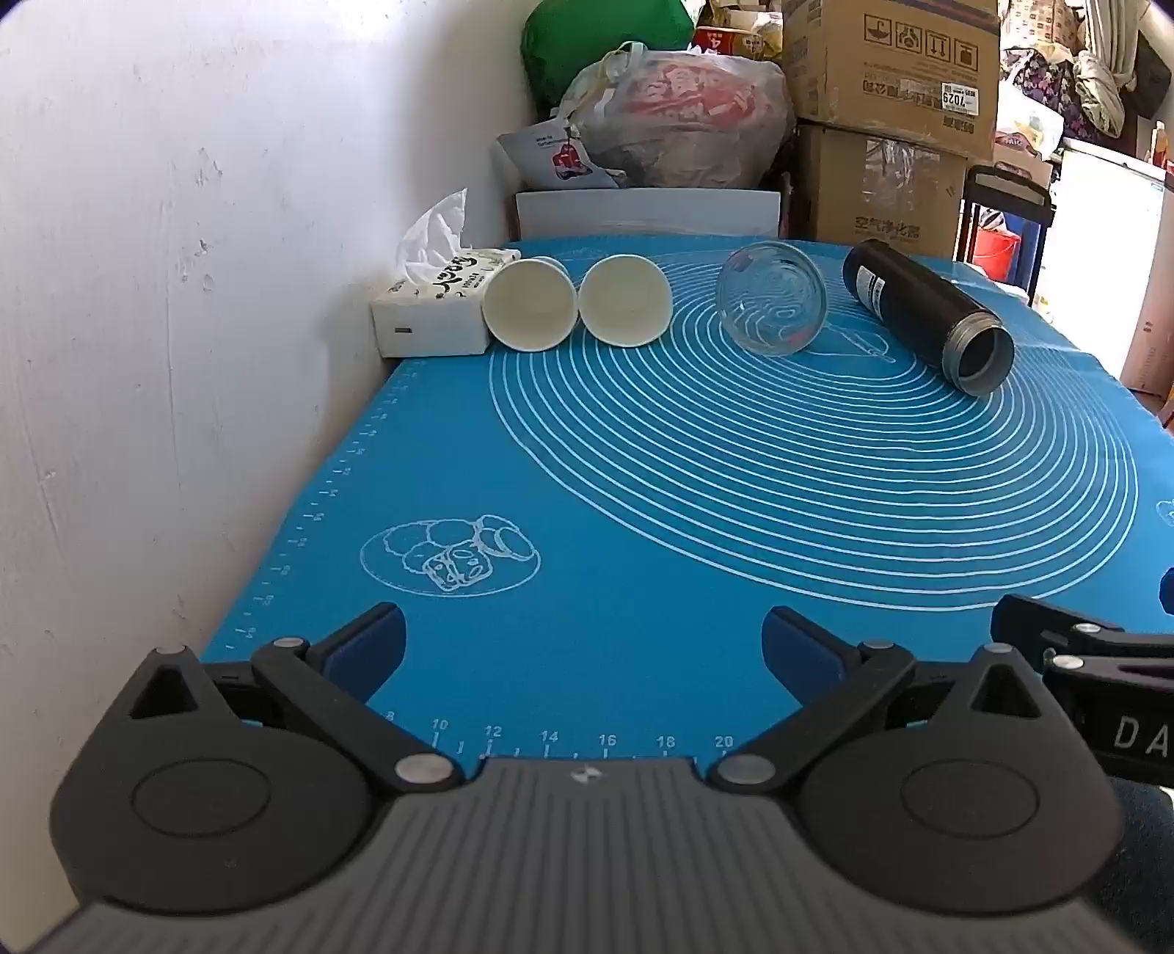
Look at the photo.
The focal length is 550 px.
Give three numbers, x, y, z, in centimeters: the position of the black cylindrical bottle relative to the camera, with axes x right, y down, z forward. (24.7, -11.5, 32.6)
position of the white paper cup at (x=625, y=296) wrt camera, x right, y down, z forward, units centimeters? (2.5, -13.3, 38.3)
